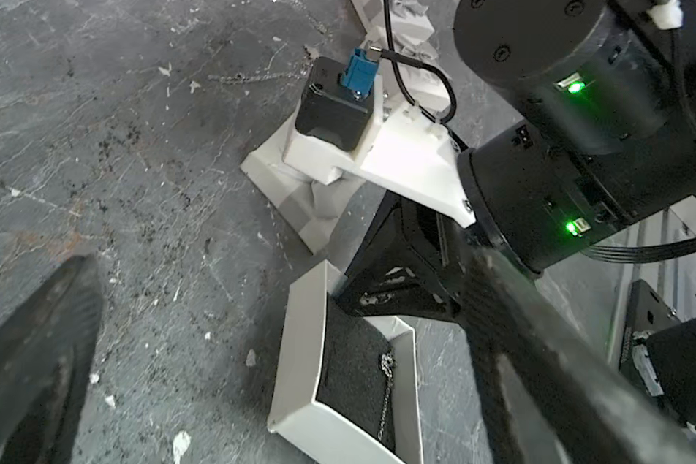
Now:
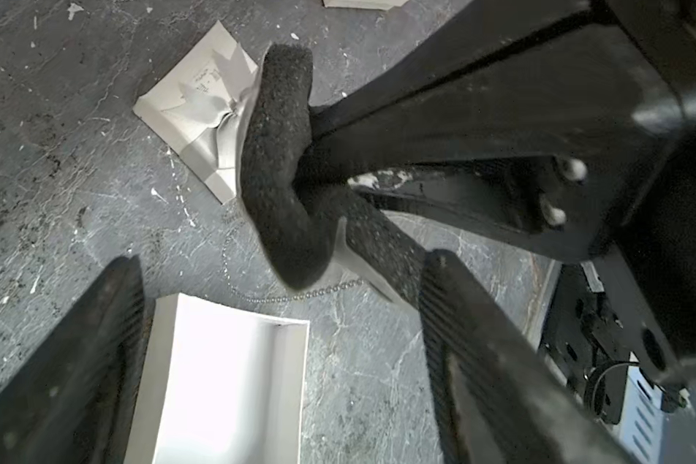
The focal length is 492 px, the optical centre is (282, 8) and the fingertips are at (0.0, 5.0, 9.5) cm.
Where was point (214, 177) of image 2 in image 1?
[309, 226]
